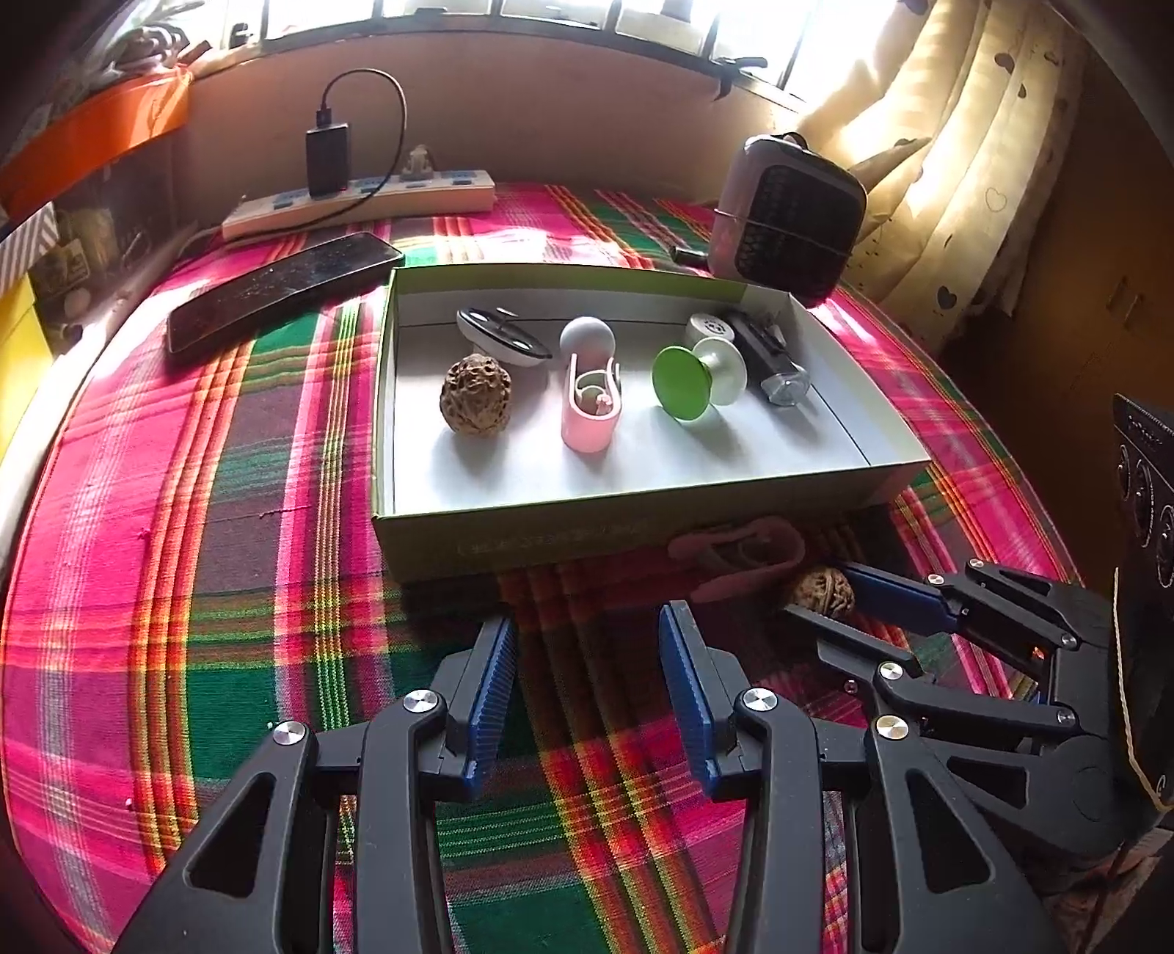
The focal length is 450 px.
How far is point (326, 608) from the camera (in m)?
0.122
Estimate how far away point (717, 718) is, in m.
0.073
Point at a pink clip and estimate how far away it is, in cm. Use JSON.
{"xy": [593, 402], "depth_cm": 18.2}
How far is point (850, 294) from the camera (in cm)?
42.5
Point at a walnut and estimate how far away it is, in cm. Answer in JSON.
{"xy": [475, 392], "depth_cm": 15.2}
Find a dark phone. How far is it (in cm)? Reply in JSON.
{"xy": [348, 266], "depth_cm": 22.5}
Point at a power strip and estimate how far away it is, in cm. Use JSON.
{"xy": [450, 194], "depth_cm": 31.3}
